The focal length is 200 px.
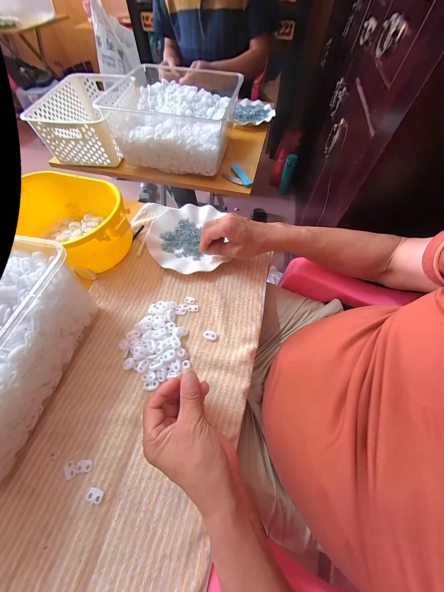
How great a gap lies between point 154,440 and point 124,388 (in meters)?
0.12

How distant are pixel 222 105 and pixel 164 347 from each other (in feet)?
2.25

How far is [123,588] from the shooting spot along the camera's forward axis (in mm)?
215

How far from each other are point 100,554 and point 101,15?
2314mm

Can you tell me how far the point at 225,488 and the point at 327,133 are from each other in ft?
4.79

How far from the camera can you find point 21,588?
0.21 meters

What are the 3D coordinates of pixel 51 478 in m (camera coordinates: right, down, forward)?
(-0.213, 0.228, 0.254)

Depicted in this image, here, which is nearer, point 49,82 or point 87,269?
point 87,269

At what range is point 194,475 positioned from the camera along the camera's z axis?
18.9 cm

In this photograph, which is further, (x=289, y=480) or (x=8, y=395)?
(x=289, y=480)

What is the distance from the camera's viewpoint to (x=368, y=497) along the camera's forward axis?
0.556ft

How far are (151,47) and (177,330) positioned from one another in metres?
1.78

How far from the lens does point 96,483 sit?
0.829 feet

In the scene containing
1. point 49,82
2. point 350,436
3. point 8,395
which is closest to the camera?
point 350,436

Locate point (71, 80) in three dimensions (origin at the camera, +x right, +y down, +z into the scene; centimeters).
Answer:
(-45.1, -64.4, 61.0)

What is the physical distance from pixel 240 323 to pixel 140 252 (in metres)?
0.26

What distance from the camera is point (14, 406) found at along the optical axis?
0.23 m

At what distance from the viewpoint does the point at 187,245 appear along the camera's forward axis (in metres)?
0.43

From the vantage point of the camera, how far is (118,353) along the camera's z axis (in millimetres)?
326

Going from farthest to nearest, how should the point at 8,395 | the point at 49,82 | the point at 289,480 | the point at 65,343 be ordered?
the point at 49,82
the point at 65,343
the point at 289,480
the point at 8,395

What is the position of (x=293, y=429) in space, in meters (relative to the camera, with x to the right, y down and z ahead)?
(0.086, 0.162, 0.246)

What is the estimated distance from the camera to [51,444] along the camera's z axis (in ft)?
0.90

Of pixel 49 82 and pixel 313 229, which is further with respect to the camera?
pixel 49 82
